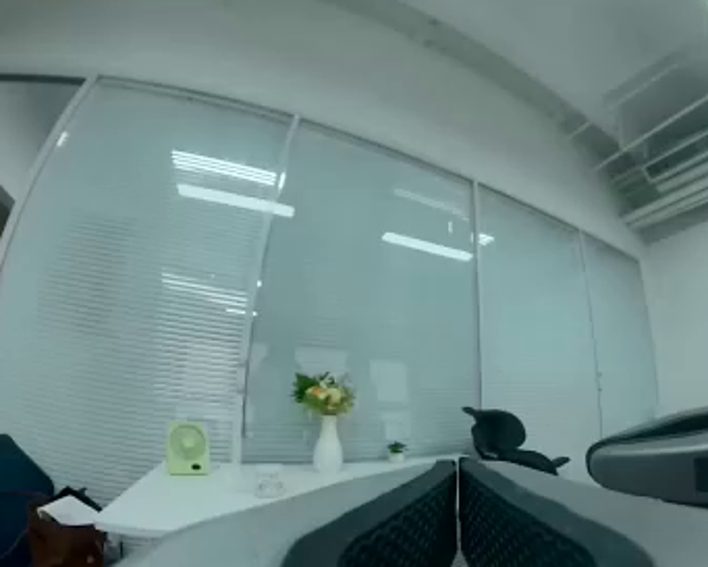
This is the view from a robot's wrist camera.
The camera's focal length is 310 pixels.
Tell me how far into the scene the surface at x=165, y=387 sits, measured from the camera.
approximately 1.07 m
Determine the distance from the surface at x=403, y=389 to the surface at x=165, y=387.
approximately 0.92 m
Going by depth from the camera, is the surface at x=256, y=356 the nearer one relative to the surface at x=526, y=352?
yep
